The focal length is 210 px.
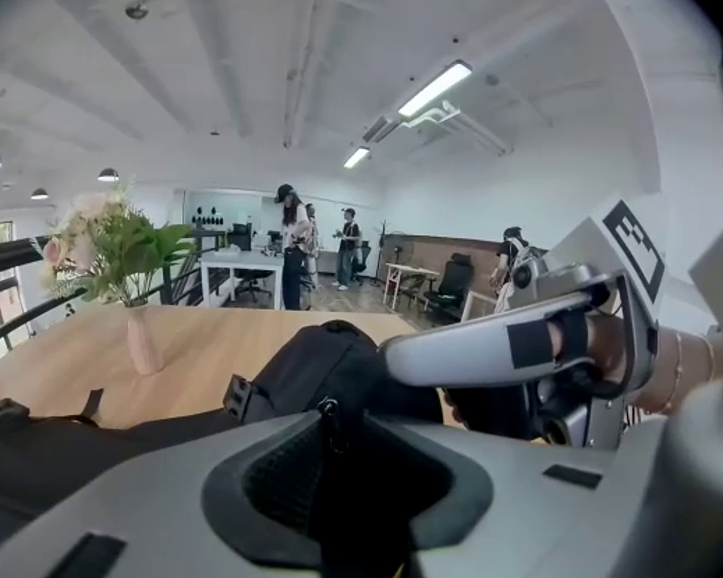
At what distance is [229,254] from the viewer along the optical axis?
211.4 cm

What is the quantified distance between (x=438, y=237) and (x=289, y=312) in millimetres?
3787

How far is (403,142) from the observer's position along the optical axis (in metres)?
3.77

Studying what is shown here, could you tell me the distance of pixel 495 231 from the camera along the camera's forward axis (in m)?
2.86

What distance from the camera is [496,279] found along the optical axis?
2.20m

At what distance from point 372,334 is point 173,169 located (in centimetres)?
657.4

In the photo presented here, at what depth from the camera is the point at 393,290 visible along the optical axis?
394.3cm

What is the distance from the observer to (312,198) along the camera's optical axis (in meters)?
5.02

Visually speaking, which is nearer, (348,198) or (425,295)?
(425,295)

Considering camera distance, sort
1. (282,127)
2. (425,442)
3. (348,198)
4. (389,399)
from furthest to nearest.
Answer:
1. (348,198)
2. (282,127)
3. (389,399)
4. (425,442)

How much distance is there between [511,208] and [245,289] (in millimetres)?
4133

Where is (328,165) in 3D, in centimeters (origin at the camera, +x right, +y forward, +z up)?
(-79.2, 493.3, 315.3)

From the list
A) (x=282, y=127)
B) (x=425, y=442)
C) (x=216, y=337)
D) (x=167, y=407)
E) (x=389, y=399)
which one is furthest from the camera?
(x=282, y=127)

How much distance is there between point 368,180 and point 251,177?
9.662 feet

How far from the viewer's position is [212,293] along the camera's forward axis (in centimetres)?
254.8

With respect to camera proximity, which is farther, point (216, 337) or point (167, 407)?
point (216, 337)

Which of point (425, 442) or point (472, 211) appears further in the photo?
point (472, 211)

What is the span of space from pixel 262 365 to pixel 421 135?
437.3 centimetres

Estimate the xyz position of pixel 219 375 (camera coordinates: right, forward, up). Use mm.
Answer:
(-256, 310, -153)

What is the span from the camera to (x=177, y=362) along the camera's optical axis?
1.002ft

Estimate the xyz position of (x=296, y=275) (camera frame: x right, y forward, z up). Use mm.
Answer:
(-730, 2284, 164)

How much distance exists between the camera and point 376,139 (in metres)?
3.15

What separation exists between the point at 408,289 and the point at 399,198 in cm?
256.3
